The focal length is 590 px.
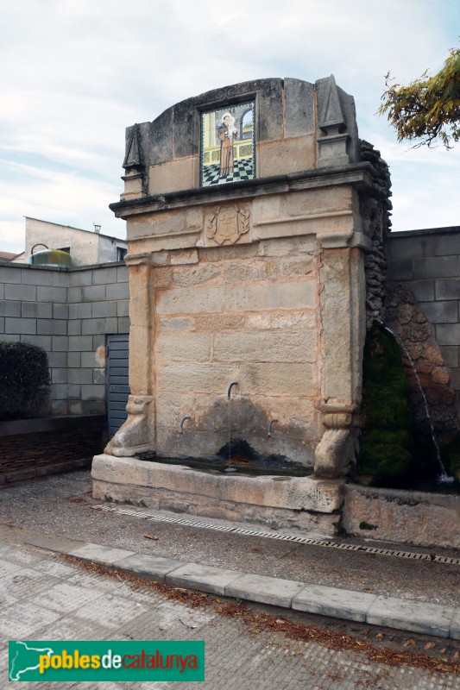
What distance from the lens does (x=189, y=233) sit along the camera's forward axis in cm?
708

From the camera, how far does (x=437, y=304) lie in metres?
6.64

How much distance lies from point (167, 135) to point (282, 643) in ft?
19.6

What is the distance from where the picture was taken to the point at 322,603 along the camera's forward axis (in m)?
3.91

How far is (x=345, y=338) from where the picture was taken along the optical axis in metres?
6.01

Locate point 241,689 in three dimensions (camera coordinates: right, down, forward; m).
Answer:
(0.06, 1.82, 3.09)

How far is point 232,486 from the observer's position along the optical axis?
5.95m

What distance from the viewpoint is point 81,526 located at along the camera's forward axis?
5.92 meters

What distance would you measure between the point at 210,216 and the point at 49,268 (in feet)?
13.3

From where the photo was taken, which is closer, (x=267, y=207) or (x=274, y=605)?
(x=274, y=605)

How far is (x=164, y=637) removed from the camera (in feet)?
11.9

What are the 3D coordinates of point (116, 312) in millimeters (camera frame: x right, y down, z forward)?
(-1832, -524, 9492)

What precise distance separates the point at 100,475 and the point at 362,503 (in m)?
3.14

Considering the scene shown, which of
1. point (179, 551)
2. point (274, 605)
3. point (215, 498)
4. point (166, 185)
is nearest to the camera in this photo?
point (274, 605)

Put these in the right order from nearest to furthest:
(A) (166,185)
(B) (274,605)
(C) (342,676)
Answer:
1. (C) (342,676)
2. (B) (274,605)
3. (A) (166,185)

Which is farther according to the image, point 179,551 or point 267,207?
point 267,207

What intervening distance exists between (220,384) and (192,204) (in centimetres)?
216

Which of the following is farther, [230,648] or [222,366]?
[222,366]

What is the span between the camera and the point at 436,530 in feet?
16.8

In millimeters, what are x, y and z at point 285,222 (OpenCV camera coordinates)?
(605, -1337, 6414)

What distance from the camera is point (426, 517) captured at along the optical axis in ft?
16.9

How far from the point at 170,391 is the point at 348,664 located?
4.36 meters

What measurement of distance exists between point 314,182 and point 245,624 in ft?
14.1
